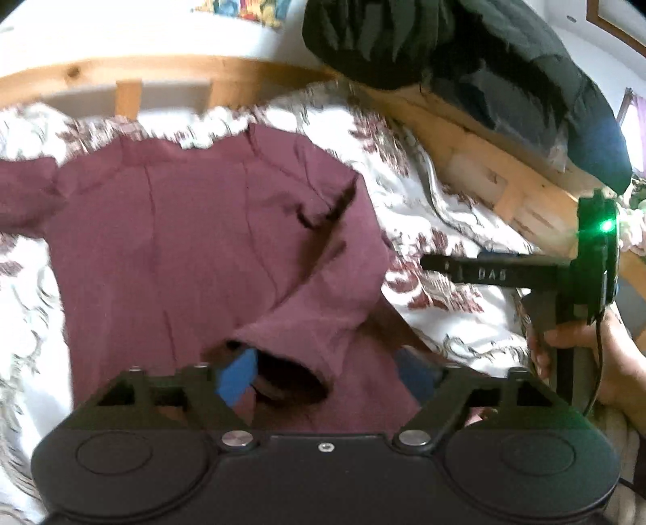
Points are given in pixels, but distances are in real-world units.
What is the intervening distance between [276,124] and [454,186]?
14.85 inches

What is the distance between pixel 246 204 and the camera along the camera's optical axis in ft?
1.19

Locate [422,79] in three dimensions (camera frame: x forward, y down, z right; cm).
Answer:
(50.2, -41.2, 19.4)

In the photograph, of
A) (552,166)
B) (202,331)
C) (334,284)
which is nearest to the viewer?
(202,331)

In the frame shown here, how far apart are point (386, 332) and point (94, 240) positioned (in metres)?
0.31

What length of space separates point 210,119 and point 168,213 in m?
0.27

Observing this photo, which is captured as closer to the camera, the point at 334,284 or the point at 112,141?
the point at 334,284

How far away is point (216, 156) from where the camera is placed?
0.39 meters

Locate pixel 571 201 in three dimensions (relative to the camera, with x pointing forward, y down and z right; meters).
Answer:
(0.432, -0.152, 0.473)

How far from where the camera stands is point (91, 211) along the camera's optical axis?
25.4cm

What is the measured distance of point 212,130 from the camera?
448 millimetres

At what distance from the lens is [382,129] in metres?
0.55

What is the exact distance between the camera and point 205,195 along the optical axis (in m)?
0.34

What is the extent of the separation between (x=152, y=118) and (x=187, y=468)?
585mm

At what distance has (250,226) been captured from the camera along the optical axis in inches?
13.79

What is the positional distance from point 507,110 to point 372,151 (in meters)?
0.27

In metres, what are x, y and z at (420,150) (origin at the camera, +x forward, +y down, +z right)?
(0.570, -0.268, 0.193)

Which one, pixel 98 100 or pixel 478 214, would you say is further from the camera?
pixel 478 214

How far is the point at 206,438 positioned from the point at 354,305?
8.96 inches

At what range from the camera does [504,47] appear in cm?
30.9

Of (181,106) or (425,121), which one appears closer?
(181,106)

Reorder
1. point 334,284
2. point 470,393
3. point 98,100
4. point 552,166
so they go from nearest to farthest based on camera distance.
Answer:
1. point 470,393
2. point 334,284
3. point 98,100
4. point 552,166

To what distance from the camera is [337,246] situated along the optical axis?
11.93 inches
